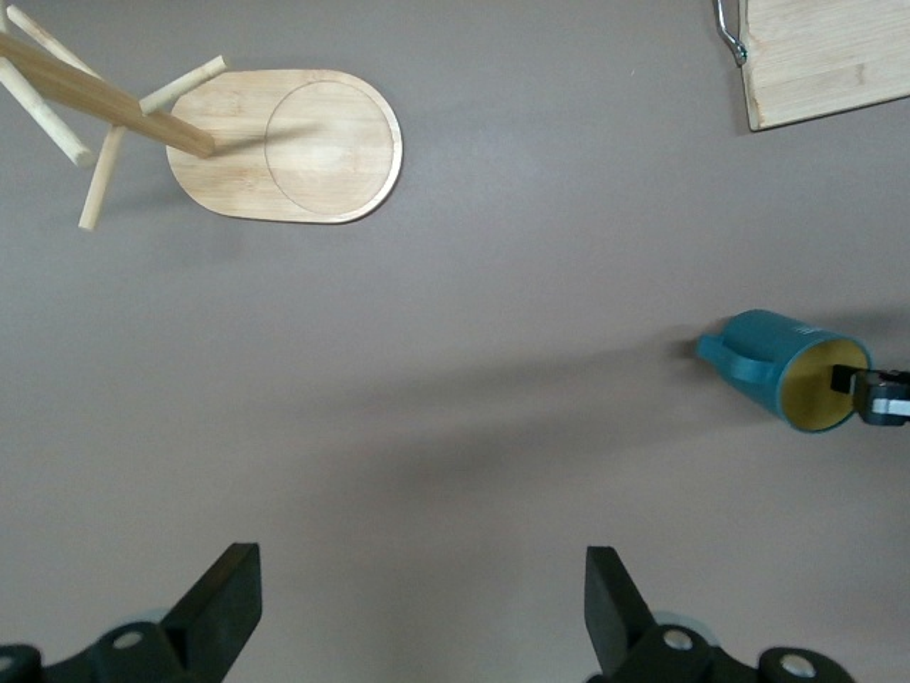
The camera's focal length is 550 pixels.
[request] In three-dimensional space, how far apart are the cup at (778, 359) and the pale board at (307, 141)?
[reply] 446 mm
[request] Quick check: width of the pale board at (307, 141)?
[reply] 173 mm
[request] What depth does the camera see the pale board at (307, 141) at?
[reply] 508 mm
